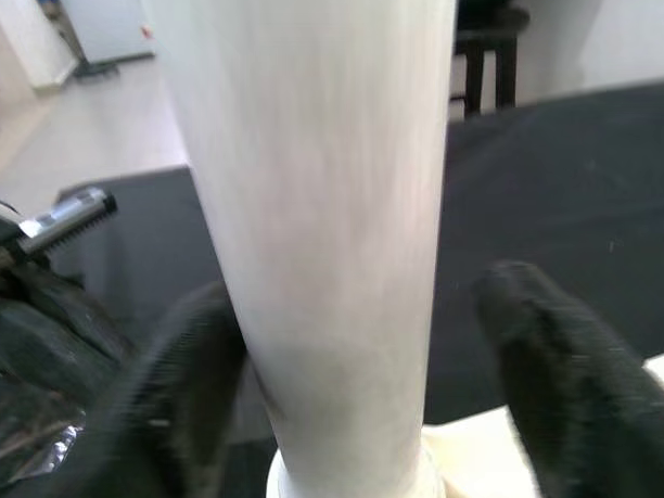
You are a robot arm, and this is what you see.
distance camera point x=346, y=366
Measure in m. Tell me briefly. Point x=346, y=366 lies at roughly 0.071 m from the camera.
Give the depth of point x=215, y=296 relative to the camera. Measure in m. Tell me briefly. Relative to the camera, point x=215, y=296 sits at a depth of 0.081 m.
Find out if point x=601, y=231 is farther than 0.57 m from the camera no
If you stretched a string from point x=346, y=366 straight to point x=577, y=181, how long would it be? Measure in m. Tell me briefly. The 3D distance between point x=346, y=366 and point x=577, y=181 comes to 0.304 m.
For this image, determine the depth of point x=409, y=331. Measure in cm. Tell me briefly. Point x=409, y=331 is at a depth of 7.4 cm.
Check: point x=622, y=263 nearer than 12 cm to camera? no
